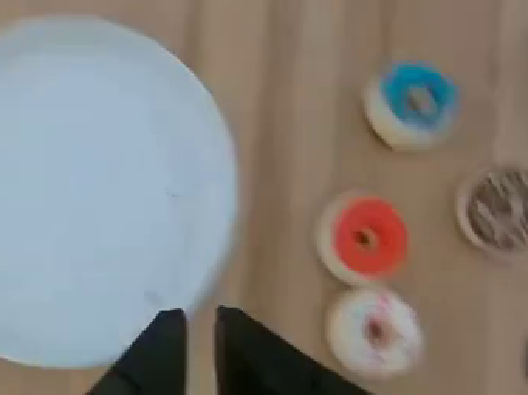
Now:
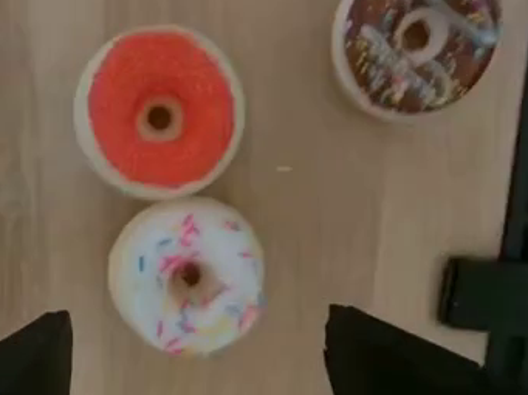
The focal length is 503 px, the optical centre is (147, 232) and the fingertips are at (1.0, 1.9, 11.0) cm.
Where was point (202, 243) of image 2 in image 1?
[391, 310]
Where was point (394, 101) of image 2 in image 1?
[497, 243]
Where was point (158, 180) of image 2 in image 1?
[366, 271]
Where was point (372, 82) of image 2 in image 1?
[483, 231]
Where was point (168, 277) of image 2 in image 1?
[369, 329]
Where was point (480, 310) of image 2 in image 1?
out of view
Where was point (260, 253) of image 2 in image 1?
[419, 321]
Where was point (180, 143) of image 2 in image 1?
[378, 252]
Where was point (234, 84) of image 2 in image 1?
[404, 224]
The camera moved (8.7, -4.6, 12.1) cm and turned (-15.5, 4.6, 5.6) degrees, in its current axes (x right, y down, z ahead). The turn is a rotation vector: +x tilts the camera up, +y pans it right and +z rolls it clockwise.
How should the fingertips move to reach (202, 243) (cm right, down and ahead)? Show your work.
Same point in image 1: (391, 310)
Lens distortion: small
With the camera's turn undone = (391, 310) rotated by (15.5, -4.6, -5.6) degrees = (343, 151)
Parallax in x = 343 - 202 = 141 px
Pixels from centre = 343 - 147 = 196 px
Depth = (focal length * move right - pixels from centre * move ahead) / parallax = (503 * 8.7 - 196 * 12.1) / 141 = (4376.1 - 2371.6) / 141 = 2004.5 / 141 = 14.2 cm
Right of the camera = (x - centre x) * depth / focal length = (202 - 147) * 14.2 / 503 = 1.6 cm
Down from the camera = (y - centre y) * depth / focal length = (243 - 232) * 14.2 / 503 = 0.3 cm
Offset = (right, down, depth) - fingertips = (1.6, 0.3, 14.2) - (1.0, 1.9, 11.0) = (0.6, -1.6, 3.2) cm
Would closing now pinch that exact spot? no
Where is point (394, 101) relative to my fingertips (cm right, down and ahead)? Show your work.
Same point in image 1: (497, 243)
Lens distortion: too large to triangulate
Depth ≈ 14.4 cm
Right of the camera = (x - centre x) * depth / focal length = (394 - 147) * 14.4 / 503 = 7.1 cm
Down from the camera = (y - centre y) * depth / focal length = (101 - 232) * 14.4 / 503 = -3.8 cm
Offset = (right, down, depth) - fingertips = (7.1, -3.8, 14.4) - (1.0, 1.9, 11.0) = (6.1, -5.7, 3.4) cm
Would closing now pinch that exact spot? no
